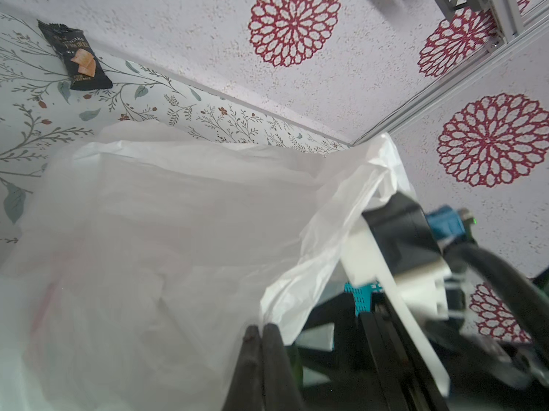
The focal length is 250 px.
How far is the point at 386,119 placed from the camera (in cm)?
74.1

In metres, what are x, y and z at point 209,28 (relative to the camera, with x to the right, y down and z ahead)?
(-0.113, -0.287, 0.412)

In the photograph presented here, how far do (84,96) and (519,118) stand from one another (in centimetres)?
85.1

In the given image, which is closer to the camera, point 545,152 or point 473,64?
point 545,152

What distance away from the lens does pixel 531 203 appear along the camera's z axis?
1.805 feet

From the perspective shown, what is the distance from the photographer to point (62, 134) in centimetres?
28.2

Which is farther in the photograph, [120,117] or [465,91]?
[465,91]

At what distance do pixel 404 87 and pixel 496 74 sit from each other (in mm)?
203

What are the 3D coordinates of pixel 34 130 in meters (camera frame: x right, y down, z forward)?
(-0.271, -0.080, 0.267)

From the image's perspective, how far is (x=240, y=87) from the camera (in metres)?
0.526

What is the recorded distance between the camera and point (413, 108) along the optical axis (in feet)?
2.297

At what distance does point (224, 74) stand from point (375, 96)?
0.403 m

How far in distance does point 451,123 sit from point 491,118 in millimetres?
83

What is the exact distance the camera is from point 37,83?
289 millimetres

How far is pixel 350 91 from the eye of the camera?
0.612 m

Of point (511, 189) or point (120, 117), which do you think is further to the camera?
point (511, 189)

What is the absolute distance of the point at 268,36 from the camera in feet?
1.471

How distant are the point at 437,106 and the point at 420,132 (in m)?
0.072

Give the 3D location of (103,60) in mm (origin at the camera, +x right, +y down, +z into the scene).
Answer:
(-255, -203, 353)

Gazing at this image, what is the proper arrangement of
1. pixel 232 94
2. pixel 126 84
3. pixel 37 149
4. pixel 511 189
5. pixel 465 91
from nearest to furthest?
pixel 37 149 → pixel 126 84 → pixel 232 94 → pixel 511 189 → pixel 465 91

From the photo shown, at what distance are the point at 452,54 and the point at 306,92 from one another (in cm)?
35.9

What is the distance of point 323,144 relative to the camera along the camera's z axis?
0.636 meters

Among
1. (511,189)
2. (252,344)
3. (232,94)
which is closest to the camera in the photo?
(252,344)
